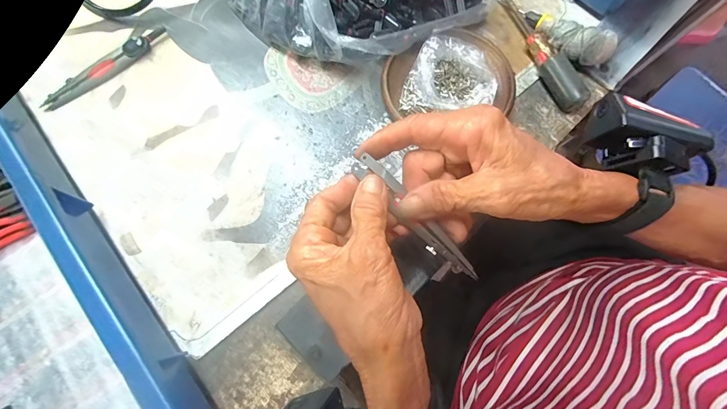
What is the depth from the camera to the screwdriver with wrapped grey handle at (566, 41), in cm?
33.1
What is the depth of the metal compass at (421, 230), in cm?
22.3
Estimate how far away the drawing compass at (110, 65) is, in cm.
32.9
